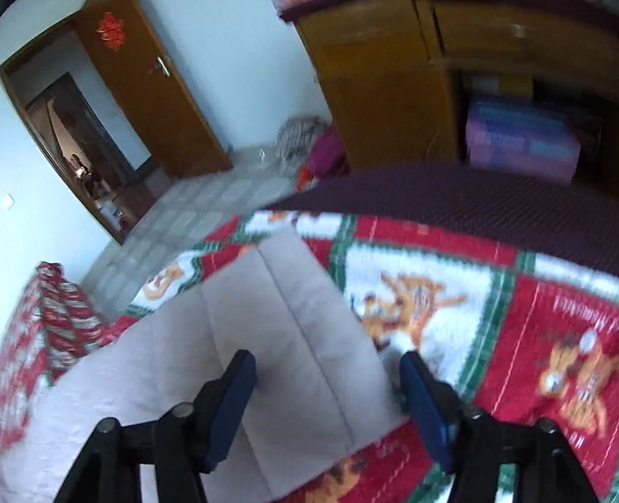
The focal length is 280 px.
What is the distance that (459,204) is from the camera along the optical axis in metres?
0.179

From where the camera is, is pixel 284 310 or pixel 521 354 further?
pixel 284 310

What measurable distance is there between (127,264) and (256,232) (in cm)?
172.9

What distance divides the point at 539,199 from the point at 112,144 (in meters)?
2.843

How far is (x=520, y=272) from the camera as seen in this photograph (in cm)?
12.8

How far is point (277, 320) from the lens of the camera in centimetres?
15.0

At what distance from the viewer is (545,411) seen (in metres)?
0.078

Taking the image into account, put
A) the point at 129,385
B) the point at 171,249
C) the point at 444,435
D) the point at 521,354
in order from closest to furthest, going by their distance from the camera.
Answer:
the point at 444,435, the point at 521,354, the point at 129,385, the point at 171,249

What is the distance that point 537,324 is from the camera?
0.106 metres

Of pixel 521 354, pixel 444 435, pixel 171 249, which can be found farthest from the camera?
pixel 171 249

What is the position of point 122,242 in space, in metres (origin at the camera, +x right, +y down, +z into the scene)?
(-1.431, -0.108, 1.794)

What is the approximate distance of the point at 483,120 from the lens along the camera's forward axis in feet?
1.953

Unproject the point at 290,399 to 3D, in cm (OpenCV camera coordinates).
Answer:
(-1.0, 6.9, 11.8)

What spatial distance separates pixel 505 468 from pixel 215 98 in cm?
193.0

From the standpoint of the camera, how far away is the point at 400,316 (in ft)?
0.462

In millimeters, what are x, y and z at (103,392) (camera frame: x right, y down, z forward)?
(-154, 97, 143)

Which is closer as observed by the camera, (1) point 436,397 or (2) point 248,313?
(1) point 436,397

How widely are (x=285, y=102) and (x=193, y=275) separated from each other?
57.55 inches

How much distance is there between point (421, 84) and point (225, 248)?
0.653m

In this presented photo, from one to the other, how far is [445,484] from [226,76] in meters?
1.798

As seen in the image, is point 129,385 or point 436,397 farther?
point 129,385

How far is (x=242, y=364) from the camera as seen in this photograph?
0.345ft

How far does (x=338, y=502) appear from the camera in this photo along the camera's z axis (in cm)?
8.6
